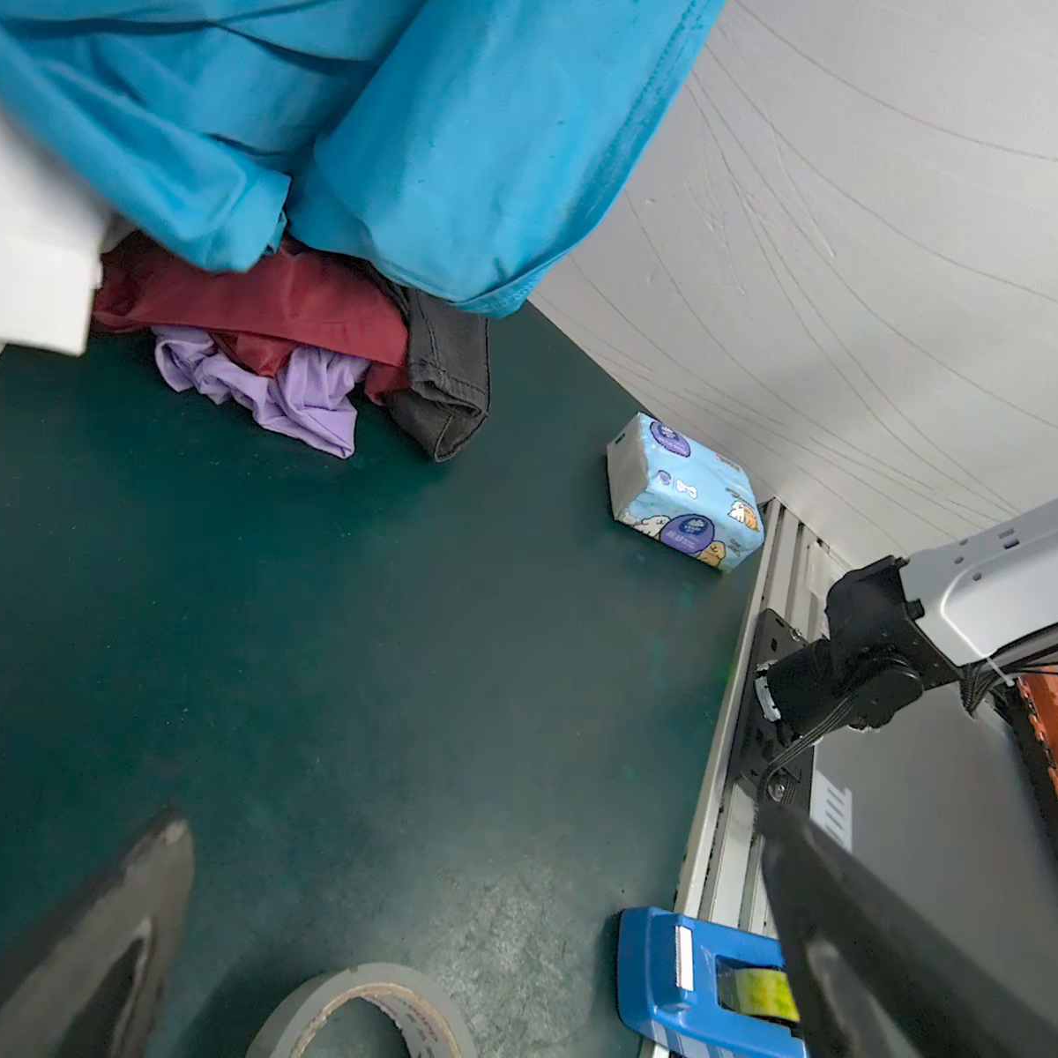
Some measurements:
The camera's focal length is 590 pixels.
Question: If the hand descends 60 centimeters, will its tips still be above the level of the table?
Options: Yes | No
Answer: No

